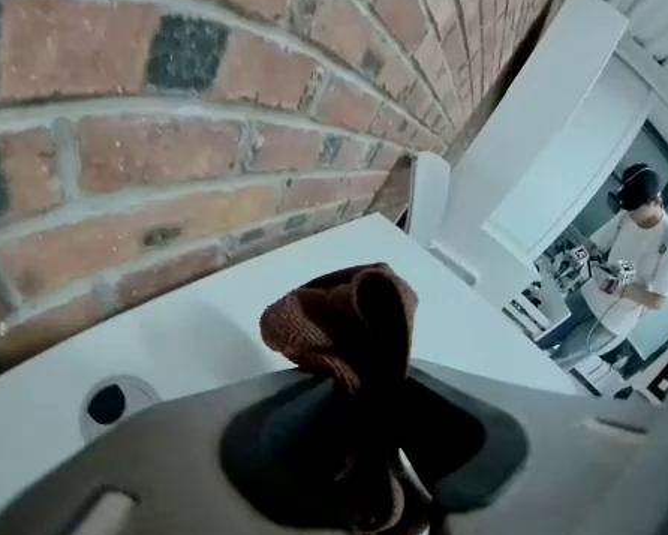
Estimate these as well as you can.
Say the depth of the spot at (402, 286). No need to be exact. 3 inches
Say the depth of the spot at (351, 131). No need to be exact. 10 inches
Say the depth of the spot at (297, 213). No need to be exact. 12 inches
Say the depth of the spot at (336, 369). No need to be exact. 3 inches
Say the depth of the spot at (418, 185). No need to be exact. 18 inches
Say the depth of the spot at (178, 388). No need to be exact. 5 inches
